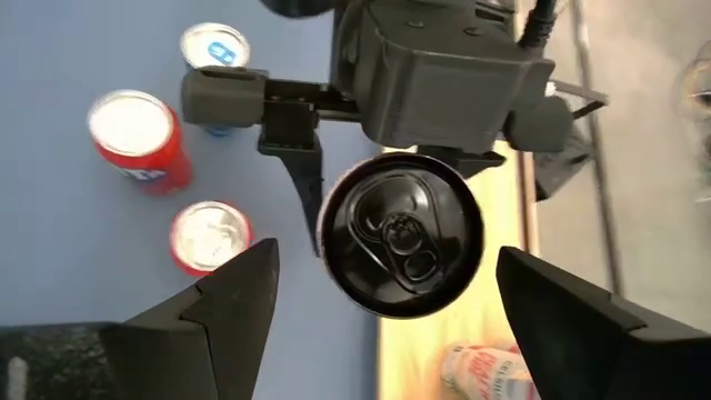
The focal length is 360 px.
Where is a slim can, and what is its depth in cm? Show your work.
Pixel: (211, 231)
Edges: (174, 256), (240, 212)
Apparent size = √((240 - 174)² + (256 - 212)²) = 79 px
Physical size ≈ 5.8 cm
Depth = focal length · physical size / apparent size = 360 · 5.8 / 79 = 26.4 cm
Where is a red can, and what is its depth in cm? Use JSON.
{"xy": [134, 123], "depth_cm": 27.5}
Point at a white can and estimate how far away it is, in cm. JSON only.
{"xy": [484, 371], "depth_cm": 32.2}
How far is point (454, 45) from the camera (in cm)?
10.5
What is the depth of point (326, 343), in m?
0.410
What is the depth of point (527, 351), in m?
0.091
